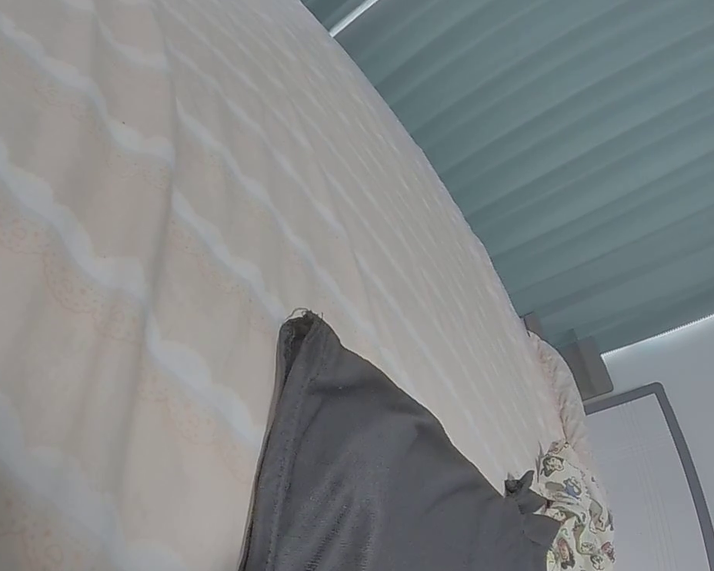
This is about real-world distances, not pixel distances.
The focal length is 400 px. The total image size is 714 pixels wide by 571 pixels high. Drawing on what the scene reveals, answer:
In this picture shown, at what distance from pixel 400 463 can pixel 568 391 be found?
4.352 feet

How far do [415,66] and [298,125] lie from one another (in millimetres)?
1191

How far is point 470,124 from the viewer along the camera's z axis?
1.500 m

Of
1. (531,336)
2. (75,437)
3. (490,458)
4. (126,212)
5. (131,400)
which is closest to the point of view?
(75,437)

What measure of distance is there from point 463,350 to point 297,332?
38.4 centimetres

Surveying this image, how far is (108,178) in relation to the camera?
0.551 feet

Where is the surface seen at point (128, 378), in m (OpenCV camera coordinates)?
(-0.083, 0.032, 0.128)

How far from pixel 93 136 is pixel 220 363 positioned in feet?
0.436

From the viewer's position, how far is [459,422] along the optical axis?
42.8 cm

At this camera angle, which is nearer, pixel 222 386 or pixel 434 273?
pixel 222 386

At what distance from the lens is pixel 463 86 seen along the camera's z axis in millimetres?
1433

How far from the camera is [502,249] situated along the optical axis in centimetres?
174.9

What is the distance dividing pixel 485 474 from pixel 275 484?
0.366 m

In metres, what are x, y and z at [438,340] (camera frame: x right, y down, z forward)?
(0.097, 0.062, 0.480)

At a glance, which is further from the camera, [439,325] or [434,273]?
[434,273]

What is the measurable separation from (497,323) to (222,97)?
79.6cm

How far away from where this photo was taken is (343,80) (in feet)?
2.606

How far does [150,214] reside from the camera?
0.177 m

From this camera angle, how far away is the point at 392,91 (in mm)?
1462

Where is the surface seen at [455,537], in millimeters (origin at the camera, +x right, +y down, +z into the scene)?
(94, 204, 298)

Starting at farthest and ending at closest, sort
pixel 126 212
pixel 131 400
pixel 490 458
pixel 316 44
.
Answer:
pixel 316 44 → pixel 490 458 → pixel 126 212 → pixel 131 400

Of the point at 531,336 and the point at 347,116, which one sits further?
the point at 531,336

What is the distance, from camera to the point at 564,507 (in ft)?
2.148
